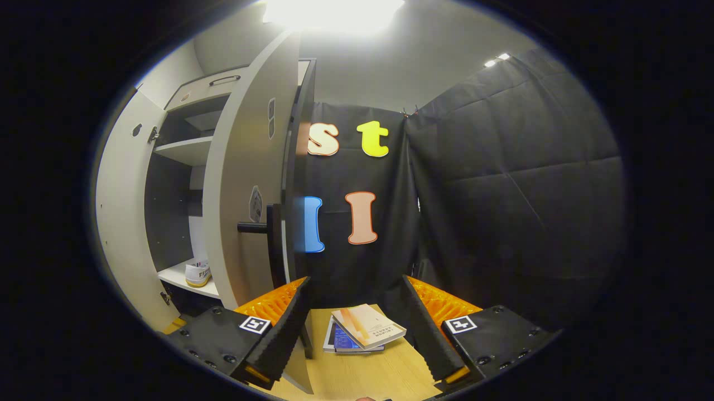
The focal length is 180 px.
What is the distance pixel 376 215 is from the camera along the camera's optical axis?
0.938 m

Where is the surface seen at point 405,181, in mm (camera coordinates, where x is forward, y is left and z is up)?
(976, -268, 144)

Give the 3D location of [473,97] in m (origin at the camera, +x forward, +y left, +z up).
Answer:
(0.487, -0.470, 0.493)

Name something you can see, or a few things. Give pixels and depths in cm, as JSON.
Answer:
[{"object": "books", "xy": [363, 333], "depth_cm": 43.4}]

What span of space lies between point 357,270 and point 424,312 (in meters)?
0.868

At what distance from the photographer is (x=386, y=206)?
96.2 cm

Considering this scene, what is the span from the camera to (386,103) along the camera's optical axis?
1.030 metres

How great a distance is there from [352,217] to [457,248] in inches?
21.04

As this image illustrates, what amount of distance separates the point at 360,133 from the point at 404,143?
279 mm

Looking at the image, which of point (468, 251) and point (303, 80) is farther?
point (468, 251)

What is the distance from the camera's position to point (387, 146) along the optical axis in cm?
99.6

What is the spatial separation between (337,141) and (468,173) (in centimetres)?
68.6

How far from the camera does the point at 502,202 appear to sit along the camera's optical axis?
428mm

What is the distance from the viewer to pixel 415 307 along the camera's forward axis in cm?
9.5

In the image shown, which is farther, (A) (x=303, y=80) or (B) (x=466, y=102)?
(B) (x=466, y=102)

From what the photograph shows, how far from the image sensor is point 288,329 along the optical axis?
0.237ft

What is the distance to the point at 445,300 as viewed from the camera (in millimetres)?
92
